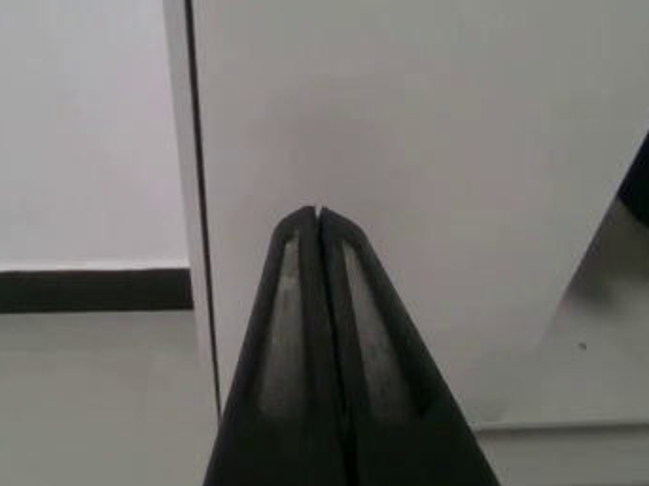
Q: Please compute the straight-line distance between point <481, 21> and point <38, 422>. In meters, please. Just the number.
A: 0.690
Q: In this picture, how far from the camera is point <129, 254>, in meters? Just the number.
A: 0.814
Q: distance from camera to point <447, 114>, in meters? Just the number.
A: 0.361
Q: Depth-wise, how much farther is point <76, 286> than point <481, 21>, in meters? Just the number.
A: 0.500
Q: does point <598, 93> sit closer to the lens than point <197, 69> does
Answer yes or no.
A: No
